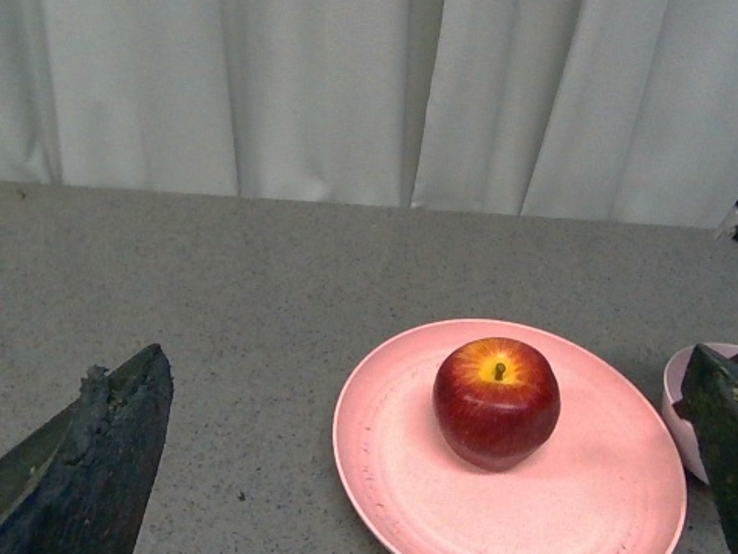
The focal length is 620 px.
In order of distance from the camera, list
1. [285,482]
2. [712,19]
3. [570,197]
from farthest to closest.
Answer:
[570,197], [712,19], [285,482]

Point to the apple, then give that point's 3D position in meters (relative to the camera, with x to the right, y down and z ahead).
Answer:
(497,403), at (0.077, 0.075, 0.374)

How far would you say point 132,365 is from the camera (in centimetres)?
9.0

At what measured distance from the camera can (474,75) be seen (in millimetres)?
612

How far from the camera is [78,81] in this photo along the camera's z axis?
637 mm

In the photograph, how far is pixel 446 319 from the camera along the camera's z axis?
21.60 inches

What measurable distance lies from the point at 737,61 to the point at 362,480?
54.0cm

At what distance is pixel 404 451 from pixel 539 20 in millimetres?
427

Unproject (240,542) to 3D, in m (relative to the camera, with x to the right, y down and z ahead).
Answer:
(-0.075, 0.155, 0.366)

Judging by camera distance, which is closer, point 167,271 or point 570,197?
point 167,271

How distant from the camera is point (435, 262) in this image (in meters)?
0.621

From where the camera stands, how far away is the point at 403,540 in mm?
367

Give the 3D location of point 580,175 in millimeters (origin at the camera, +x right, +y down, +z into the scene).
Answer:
(233, -112, 675)

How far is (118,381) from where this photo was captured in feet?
0.283

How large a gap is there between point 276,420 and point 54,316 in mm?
230

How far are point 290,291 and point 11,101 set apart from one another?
0.395m

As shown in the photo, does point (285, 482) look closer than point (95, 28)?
Yes

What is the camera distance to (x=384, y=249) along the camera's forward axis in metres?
0.634
